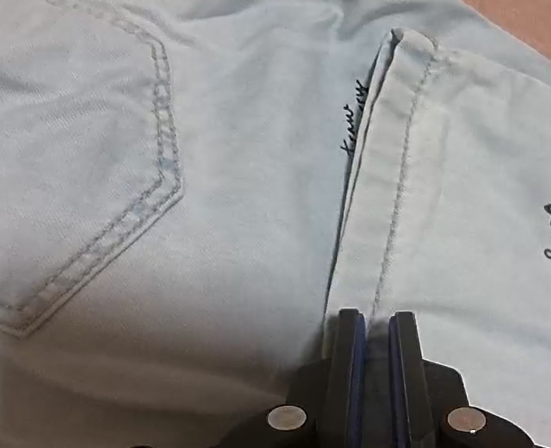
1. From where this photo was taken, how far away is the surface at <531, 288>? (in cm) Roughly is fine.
14 cm
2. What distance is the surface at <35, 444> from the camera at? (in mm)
91 mm
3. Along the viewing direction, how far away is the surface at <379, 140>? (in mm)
147 mm
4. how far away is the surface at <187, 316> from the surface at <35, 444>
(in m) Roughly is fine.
0.05 m
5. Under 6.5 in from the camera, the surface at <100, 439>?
yes
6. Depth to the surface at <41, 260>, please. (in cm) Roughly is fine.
11 cm
